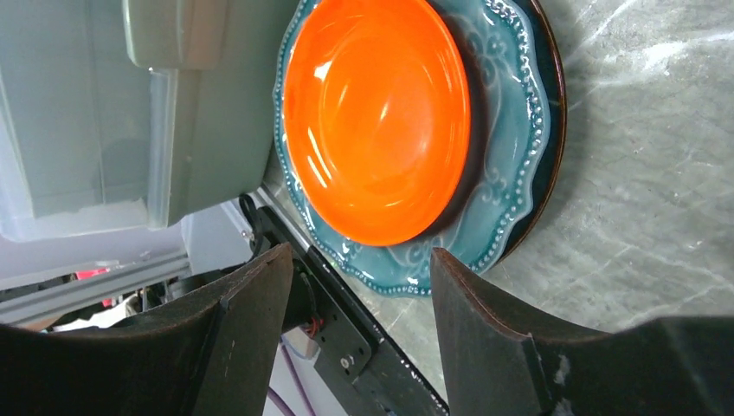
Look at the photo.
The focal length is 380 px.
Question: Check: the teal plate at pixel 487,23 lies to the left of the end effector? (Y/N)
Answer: N.

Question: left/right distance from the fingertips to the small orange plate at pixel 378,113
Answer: 0.3 in to the right.

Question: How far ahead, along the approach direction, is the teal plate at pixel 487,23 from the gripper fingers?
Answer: 3.4 in.

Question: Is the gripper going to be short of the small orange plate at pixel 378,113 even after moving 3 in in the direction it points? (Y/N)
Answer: Y.

